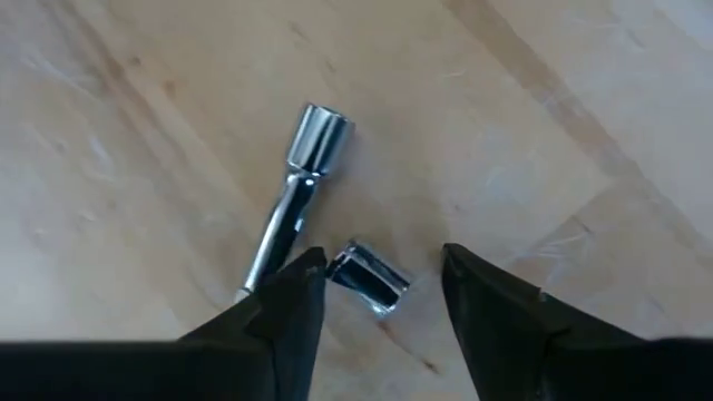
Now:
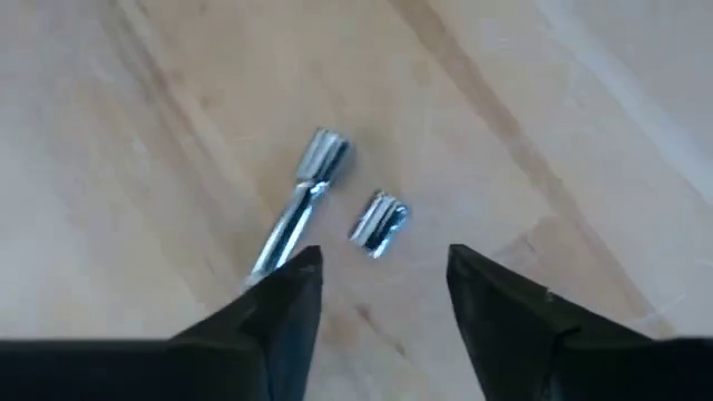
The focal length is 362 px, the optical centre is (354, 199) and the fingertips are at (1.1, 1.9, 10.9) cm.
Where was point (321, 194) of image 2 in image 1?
[318, 186]
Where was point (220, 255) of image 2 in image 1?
[204, 270]
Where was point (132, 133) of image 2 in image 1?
[88, 132]
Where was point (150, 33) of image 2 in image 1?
[99, 13]
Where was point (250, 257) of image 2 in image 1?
[240, 270]
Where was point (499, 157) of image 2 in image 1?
[538, 119]
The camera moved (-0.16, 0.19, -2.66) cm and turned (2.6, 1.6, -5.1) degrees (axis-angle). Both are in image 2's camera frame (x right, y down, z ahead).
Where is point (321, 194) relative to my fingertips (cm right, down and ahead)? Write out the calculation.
Same point in image 1: (318, 186)
Lens distortion: small
With the camera's turn undone = (318, 186) rotated by (-2.6, -1.6, 5.1) degrees = (308, 199)
Parallax in x = 308 − 321 = -13 px
Pixels from centre = 308 − 354 = -46 px
Depth = (focal length × move right − pixels from centre × move ahead) ÷ parallax = (362 × (-0.16) − (-46) × (-2.66)) ÷ (-13) = (-57.92 − 122.36) ÷ (-13) = -180.28 ÷ (-13) = 13.9 cm
Right of the camera = (x − centre x) × depth ÷ focal length = (321 − 354) × 13.9 ÷ 362 = -1.3 cm
Down from the camera = (y − centre y) × depth ÷ focal length = (194 − 199) × 13.9 ÷ 362 = -0.2 cm
Offset = (right, down, depth) − fingertips = (-1.3, -0.2, 13.9) − (1.1, 1.9, 10.9) = (-2.4, -2.1, 3.0) cm
Would closing now pinch that exact spot? no
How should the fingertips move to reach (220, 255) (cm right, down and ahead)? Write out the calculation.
Same point in image 1: (204, 270)
Lens distortion: small
With the camera's turn undone = (204, 270) rotated by (-2.6, -1.6, 5.1) degrees = (184, 274)
Parallax in x = 184 − 220 = -36 px
Pixels from centre = 184 − 354 = -170 px
Depth = (focal length × move right − pixels from centre × move ahead) ÷ parallax = (362 × (-0.16) − (-170) × (-2.66)) ÷ (-36) = (-57.92 − 452.2) ÷ (-36) = -510.12 ÷ (-36) = 14.2 cm
Right of the camera = (x − centre x) × depth ÷ focal length = (220 − 354) × 14.2 ÷ 362 = -5.3 cm
Down from the camera = (y − centre y) × depth ÷ focal length = (255 − 199) × 14.2 ÷ 362 = 2.2 cm
Offset = (right, down, depth) − fingertips = (-5.3, 2.2, 14.2) − (1.1, 1.9, 10.9) = (-6.4, 0.3, 3.3) cm
Would closing now pinch that exact spot? no
